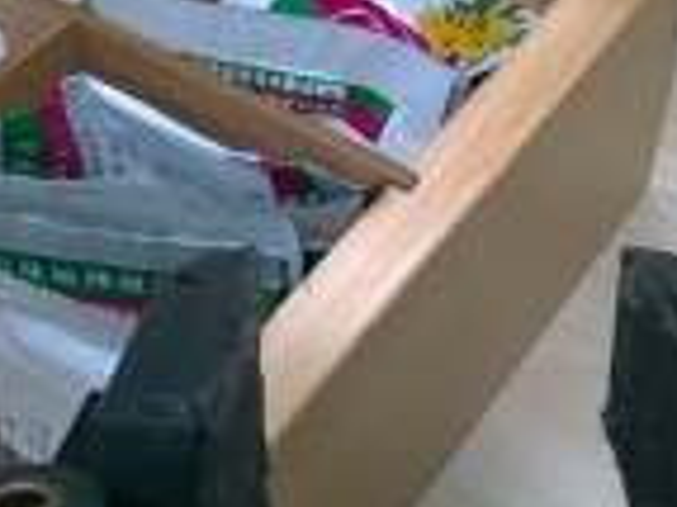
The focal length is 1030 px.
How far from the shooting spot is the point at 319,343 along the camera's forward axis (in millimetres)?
135

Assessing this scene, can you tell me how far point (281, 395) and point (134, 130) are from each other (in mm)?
55

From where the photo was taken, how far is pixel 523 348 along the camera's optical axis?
21.2cm

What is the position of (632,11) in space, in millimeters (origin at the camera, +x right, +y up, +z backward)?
(49, 40, -170)

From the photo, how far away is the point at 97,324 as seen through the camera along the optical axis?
143 mm

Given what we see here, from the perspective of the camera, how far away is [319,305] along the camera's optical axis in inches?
5.44

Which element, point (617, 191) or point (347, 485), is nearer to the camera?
point (347, 485)

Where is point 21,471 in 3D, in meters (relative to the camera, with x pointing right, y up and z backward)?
(-0.022, -0.015, -0.072)

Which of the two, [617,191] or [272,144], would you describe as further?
[617,191]

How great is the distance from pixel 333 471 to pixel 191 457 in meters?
0.085

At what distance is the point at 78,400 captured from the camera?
14.5cm

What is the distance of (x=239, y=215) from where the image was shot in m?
0.145

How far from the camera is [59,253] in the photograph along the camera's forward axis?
0.473 ft

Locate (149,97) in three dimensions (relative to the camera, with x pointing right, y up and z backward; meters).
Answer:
(-0.032, 0.026, -0.173)

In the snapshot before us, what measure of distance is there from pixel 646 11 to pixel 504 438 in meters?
0.087

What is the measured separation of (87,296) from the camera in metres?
0.145

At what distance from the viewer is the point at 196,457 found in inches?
2.71

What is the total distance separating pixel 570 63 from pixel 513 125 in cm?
1.6

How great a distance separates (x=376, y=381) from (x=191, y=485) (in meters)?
0.080
